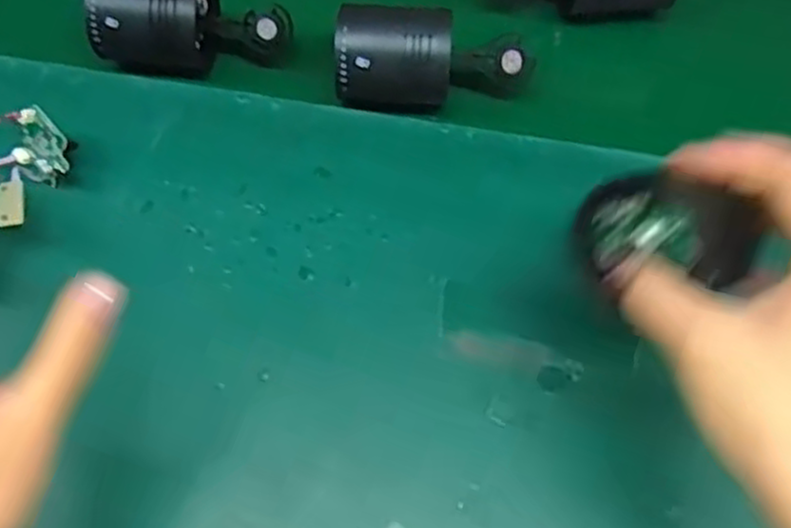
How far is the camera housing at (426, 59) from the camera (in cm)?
45.0
